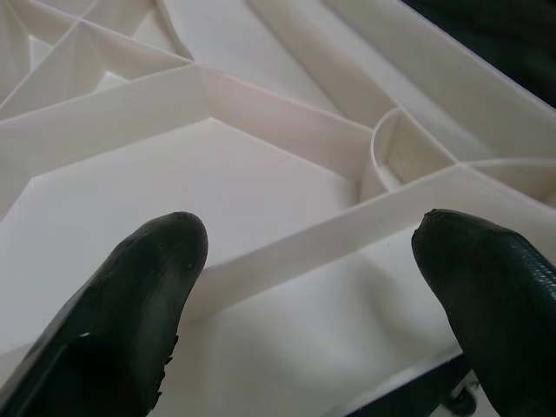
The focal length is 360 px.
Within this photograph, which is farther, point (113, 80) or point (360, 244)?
point (113, 80)

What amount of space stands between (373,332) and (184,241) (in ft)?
0.232

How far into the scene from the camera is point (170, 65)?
0.184 meters

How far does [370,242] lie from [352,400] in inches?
2.15

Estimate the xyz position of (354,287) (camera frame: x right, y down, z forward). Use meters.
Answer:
(0.025, 0.028, 0.126)

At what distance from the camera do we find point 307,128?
6.46 inches

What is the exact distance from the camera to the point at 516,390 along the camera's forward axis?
2.44 inches

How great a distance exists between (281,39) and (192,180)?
115 millimetres

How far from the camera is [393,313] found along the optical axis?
119 mm

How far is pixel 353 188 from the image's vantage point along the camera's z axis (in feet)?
0.520

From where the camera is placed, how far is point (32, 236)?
0.151 meters

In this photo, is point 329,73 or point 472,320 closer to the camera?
point 472,320

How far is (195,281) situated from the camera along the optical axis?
0.093 metres

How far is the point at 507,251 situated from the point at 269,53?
0.190 m

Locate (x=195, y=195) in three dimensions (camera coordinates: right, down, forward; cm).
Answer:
(-4.1, -0.7, 16.4)

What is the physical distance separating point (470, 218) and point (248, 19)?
0.677 feet

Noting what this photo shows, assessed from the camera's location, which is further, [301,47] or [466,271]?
[301,47]

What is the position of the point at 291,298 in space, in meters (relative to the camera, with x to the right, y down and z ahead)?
(0.003, 0.032, 0.127)

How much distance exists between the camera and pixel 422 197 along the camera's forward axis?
0.408 ft

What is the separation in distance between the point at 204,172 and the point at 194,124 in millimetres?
31

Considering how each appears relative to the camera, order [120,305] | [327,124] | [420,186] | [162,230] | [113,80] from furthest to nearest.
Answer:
[113,80] → [327,124] → [420,186] → [162,230] → [120,305]

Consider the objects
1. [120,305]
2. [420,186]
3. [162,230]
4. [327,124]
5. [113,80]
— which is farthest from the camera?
[113,80]

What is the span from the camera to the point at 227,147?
0.180 meters
